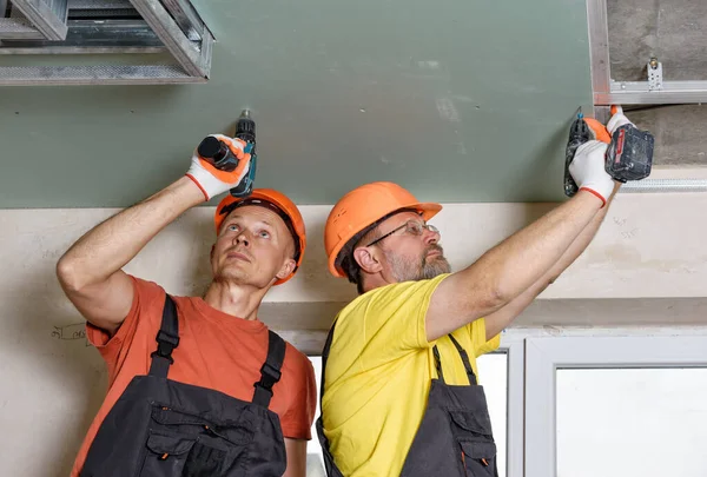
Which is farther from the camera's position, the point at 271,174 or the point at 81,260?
the point at 271,174

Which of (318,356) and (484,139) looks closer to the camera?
(484,139)

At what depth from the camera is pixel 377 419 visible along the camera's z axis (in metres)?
1.84

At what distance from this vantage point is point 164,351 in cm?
201

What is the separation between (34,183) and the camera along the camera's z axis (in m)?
2.57

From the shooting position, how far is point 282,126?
2.24m

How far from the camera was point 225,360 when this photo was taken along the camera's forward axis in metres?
2.11

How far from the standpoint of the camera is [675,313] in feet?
8.48

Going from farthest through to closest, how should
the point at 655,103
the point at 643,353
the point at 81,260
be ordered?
1. the point at 643,353
2. the point at 655,103
3. the point at 81,260

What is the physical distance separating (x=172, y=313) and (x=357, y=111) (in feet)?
2.26

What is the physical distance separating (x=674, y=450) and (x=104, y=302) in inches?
68.2

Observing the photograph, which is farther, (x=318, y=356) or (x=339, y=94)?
(x=318, y=356)

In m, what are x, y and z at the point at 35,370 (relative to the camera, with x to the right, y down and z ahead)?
(-0.98, 0.41, 2.62)

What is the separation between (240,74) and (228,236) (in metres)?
0.51

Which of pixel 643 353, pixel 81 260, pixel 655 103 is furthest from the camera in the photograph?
pixel 643 353

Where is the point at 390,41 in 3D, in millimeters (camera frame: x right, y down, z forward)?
(84, -445, 1927)

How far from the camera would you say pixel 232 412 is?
202 cm

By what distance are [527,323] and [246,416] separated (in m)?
1.04

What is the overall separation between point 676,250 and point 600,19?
0.88m

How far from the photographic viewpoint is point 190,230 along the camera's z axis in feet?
8.81

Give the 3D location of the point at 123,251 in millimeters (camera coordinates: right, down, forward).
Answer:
(-513, 29, 1896)

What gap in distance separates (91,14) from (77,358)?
1195 mm

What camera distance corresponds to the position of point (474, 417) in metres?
1.87
